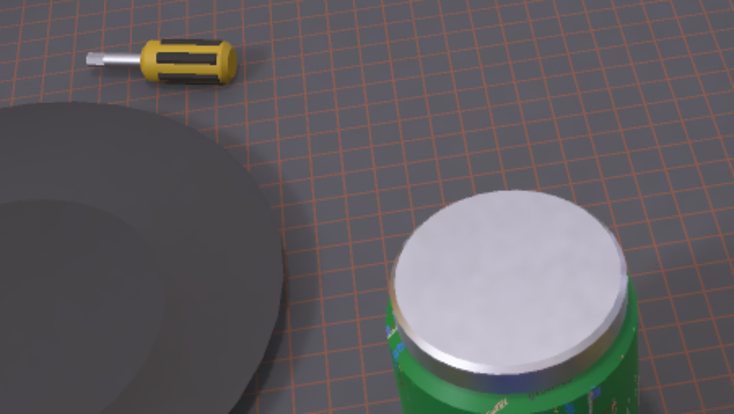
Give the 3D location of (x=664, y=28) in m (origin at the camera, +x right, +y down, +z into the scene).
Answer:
(0.156, -0.094, 0.766)

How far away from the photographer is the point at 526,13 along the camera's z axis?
789 millimetres

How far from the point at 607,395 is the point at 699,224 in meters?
0.191

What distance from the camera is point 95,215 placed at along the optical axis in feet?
2.373

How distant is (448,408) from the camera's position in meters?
0.500

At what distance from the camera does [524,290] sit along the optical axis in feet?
1.643

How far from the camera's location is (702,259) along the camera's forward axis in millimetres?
658

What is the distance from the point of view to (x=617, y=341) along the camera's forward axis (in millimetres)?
501

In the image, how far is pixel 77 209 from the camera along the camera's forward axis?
0.728 m

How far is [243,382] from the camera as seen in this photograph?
62.8cm

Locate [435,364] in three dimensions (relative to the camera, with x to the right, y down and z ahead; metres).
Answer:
(0.023, 0.052, 0.493)

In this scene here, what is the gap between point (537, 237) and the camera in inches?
20.33

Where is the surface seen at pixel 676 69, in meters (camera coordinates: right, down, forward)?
(0.158, -0.070, 0.744)
